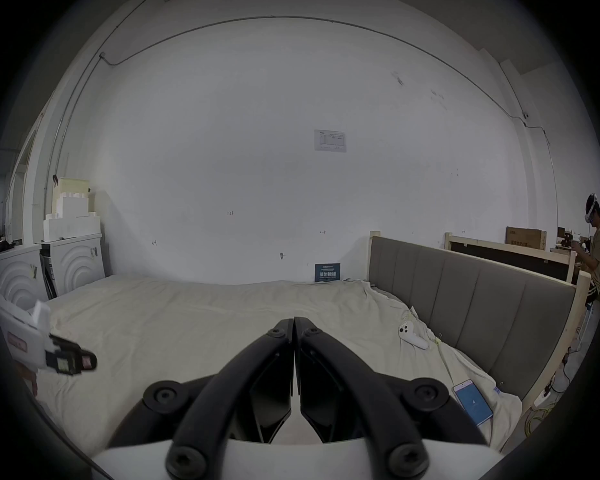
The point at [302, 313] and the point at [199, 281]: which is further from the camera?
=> point at [199, 281]
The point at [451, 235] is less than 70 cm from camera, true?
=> no
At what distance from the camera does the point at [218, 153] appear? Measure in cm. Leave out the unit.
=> 107.0
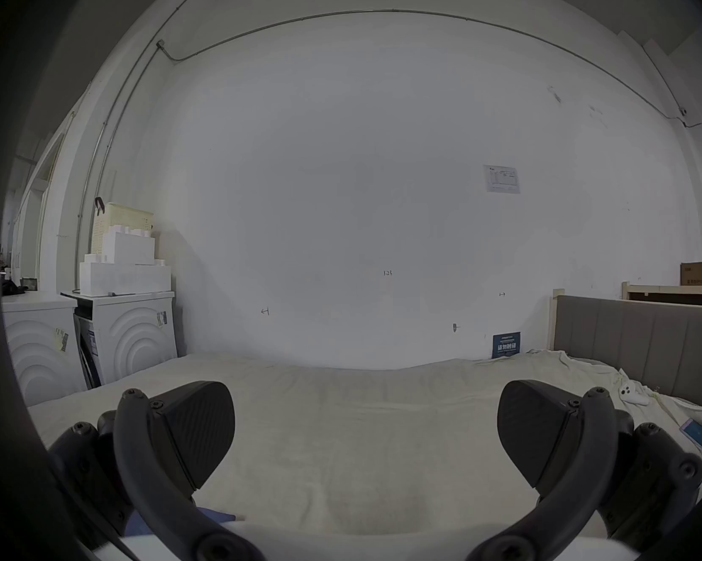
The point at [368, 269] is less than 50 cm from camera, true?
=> no
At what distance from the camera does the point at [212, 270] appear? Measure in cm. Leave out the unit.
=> 126.4
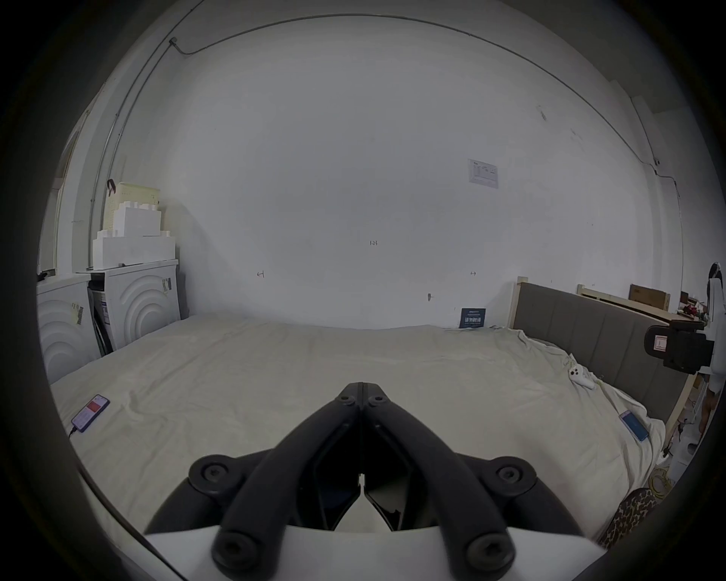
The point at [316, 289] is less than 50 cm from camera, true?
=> no
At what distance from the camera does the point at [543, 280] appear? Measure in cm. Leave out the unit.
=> 118.7
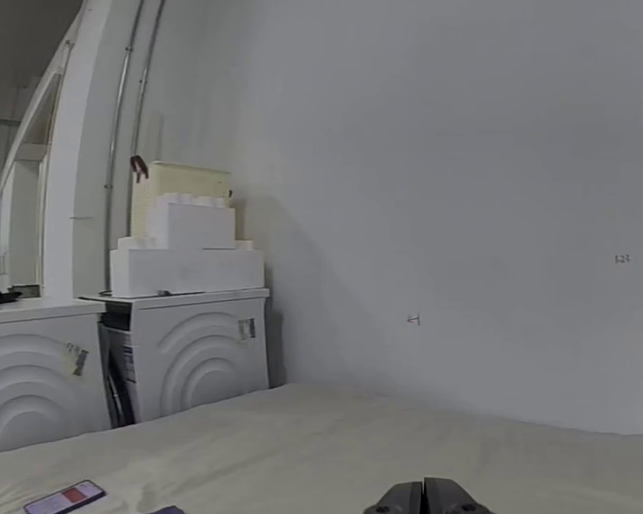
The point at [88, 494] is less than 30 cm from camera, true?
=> no
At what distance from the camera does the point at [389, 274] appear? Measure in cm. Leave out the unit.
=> 137.3
